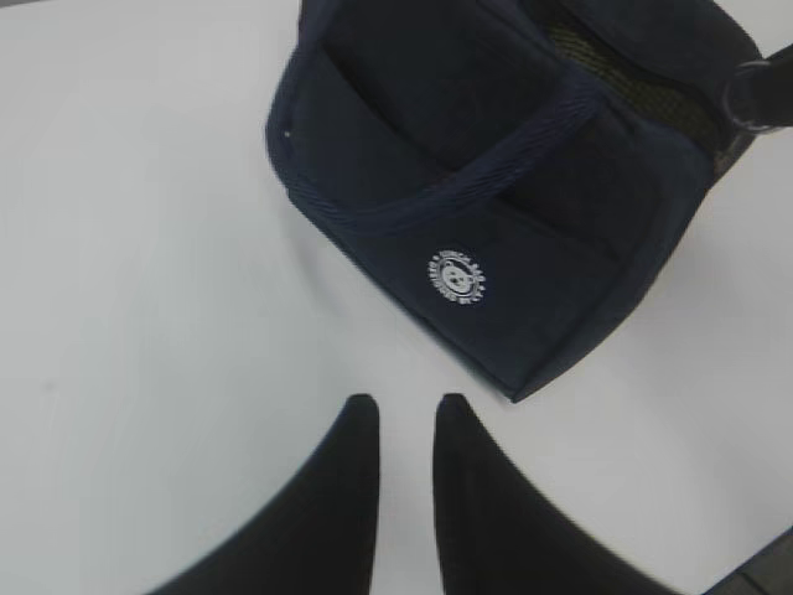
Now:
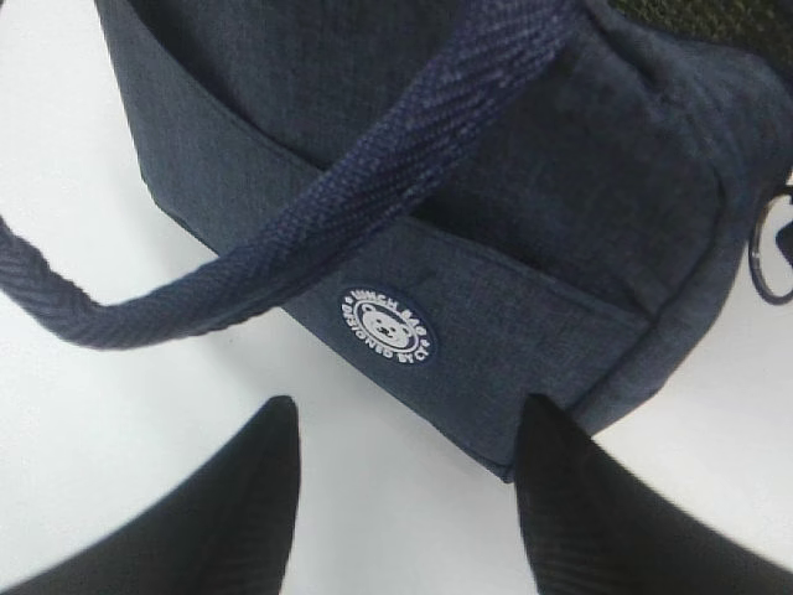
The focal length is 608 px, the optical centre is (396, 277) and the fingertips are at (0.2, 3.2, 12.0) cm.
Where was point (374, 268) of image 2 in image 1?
[461, 234]
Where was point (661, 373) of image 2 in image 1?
[626, 303]
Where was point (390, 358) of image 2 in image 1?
[454, 302]
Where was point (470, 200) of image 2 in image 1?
[532, 187]
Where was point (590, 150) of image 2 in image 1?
[599, 163]
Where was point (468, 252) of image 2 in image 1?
[523, 222]
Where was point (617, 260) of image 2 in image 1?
[606, 227]
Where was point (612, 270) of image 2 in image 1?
[602, 234]
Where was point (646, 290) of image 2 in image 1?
[620, 246]
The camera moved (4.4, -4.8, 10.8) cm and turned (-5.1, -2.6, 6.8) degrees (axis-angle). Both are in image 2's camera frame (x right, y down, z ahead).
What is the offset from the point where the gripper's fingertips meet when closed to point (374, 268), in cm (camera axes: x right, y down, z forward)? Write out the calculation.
Match in image 1: (461, 234)
Lens distortion: small
With the camera's turn undone = (461, 234) rotated by (5.1, 2.6, -6.8) degrees = (481, 170)
Disparity in x = 481 − 374 = 107 px
Pixels from centre = 481 − 396 = 85 px
Depth = (focal length × move right − pixels from centre × move ahead) / disparity = (608 × 4.4 − 85 × 10.8) / 107 = (2675.2 − 918) / 107 = 1757.2 / 107 = 16.4 cm
Right of the camera = (x − centre x) × depth / focal length = (374 − 396) × 16.4 / 608 = -0.6 cm
Down from the camera = (y − centre y) × depth / focal length = (268 − 277) × 16.4 / 608 = -0.2 cm
From the fingertips = (right, down, depth) − fingertips = (-0.6, -0.2, 16.4) − (0.2, 3.2, 12.0) = (-0.8, -3.4, 4.4) cm
Would the fingertips close on that exact spot? no
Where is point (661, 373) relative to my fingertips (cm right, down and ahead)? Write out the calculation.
Match in image 1: (626, 303)
Lens distortion: small
With the camera's turn undone = (626, 303) rotated by (5.1, 2.6, -6.8) degrees = (657, 219)
Disparity in y = 219 − 373 = -154 px
Pixels from centre = 219 − 277 = -58 px
Depth = (focal length × move down − pixels from centre × move ahead) / disparity = (608 × (-4.8) − (-58) × 10.8) / (-154) = (-2918.4 − (-626.4)) / (-154) = -2292 / (-154) = 14.9 cm
Right of the camera = (x − centre x) × depth / focal length = (661 − 396) × 14.9 / 608 = 6.5 cm
Down from the camera = (y − centre y) × depth / focal length = (373 − 277) × 14.9 / 608 = 2.4 cm
From the fingertips = (right, down, depth) − fingertips = (6.5, 2.4, 14.9) − (0.2, 3.2, 12.0) = (6.3, -0.8, 2.9) cm
Would the fingertips close on that exact spot? no
